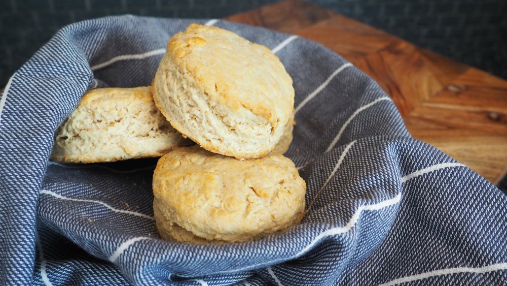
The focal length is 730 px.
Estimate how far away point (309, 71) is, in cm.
45.1
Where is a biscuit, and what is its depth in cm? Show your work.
Location: (224, 196)
Endpoints: (154, 196), (303, 197)
Size in pixels = √((303 − 154)² + (197 − 196)²) = 149 px
Physical size ≈ 6.7 cm
Depth = focal length × physical size ÷ size in pixels = 730 × 6.7 ÷ 149 = 32.8 cm
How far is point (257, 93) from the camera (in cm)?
34.0
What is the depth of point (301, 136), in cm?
42.5
